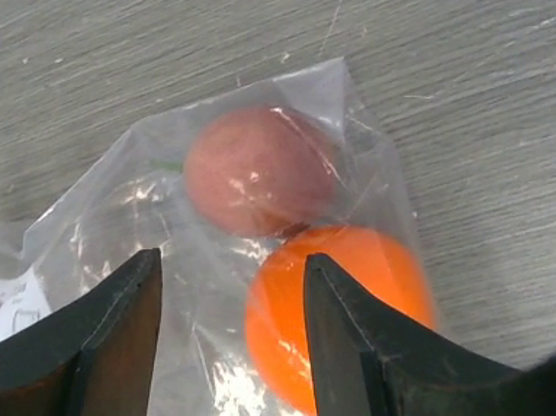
1. Copying the photo's arrangement of the brown fruit at <262, 179> and the orange fruit at <378, 261> onto a shelf, which side would the brown fruit at <262, 179> occupy, right or left?
Left
2. Is the orange fruit at <378, 261> closer to the image's left edge than to its right edge?
No
3. If objects were handed over in order from the top of the image to the bottom, which of the brown fruit at <262, 179> or the orange fruit at <378, 261> would be handed over last?
The orange fruit
